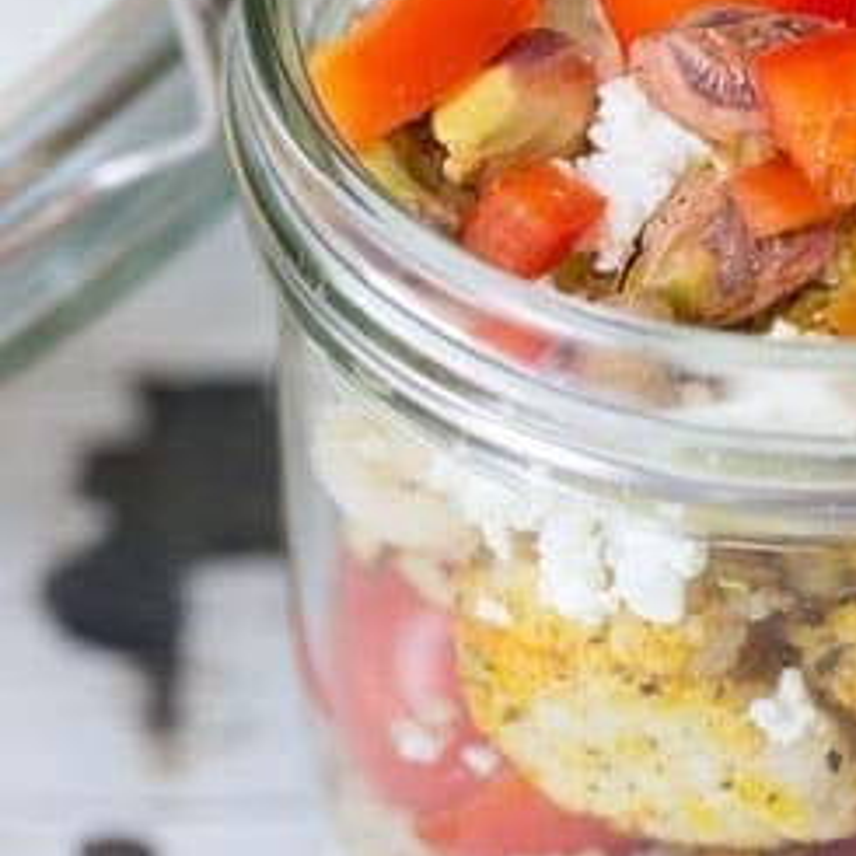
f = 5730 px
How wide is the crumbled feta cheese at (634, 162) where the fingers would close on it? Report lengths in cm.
About 1.0 centimeters.

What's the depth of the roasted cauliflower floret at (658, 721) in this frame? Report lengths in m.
About 0.468 meters.

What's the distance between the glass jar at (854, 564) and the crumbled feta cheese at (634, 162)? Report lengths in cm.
About 3.9 centimeters.

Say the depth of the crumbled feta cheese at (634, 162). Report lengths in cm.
About 47.5 centimeters.

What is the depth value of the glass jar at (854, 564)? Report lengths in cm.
About 46.4 centimeters.

